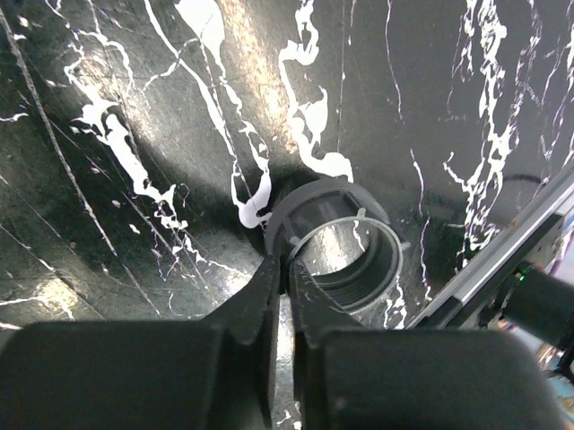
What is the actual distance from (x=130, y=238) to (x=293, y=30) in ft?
0.34

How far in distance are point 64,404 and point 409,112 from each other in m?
0.20

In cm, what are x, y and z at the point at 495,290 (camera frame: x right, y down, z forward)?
(20.3, 7.1, 34.0)

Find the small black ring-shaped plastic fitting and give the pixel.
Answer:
(309, 196)

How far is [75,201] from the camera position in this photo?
11.5cm

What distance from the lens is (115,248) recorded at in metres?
0.13

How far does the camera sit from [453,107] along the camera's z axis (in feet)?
0.69

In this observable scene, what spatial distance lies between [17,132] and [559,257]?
535mm

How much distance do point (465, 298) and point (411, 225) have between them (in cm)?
15.0

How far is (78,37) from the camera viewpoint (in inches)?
3.94

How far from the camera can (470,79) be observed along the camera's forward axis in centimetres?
21.1

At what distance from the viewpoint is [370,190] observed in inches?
7.75

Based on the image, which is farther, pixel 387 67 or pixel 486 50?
pixel 486 50

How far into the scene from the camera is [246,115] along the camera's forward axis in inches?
5.44

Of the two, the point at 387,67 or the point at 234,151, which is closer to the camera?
the point at 234,151

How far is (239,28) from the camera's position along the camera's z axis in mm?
125

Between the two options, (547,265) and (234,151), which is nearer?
(234,151)

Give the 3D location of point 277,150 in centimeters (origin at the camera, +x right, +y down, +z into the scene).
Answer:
(-0.5, -3.0, 15.2)
